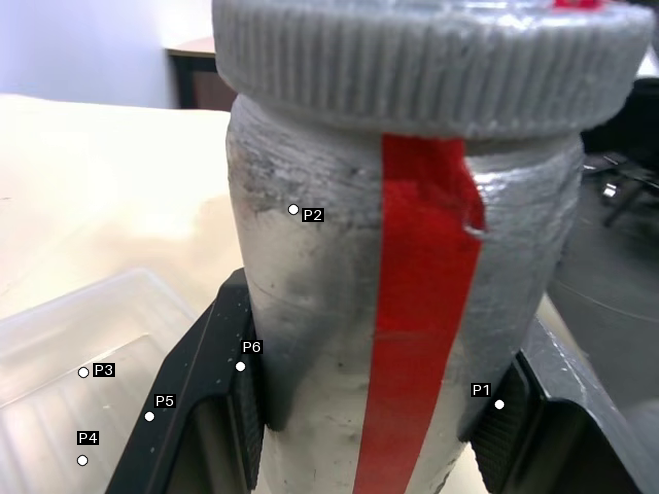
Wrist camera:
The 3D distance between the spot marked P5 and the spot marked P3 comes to 225 millimeters.
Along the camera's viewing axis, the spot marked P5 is 57 millimeters out.
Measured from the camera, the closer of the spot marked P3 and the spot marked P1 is the spot marked P1.
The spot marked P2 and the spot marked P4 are 216 millimeters apart.
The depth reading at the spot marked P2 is 52 millimeters.
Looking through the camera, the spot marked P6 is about 61 millimeters away.
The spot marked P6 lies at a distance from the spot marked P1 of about 41 millimeters.
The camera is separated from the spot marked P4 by 197 millimeters.
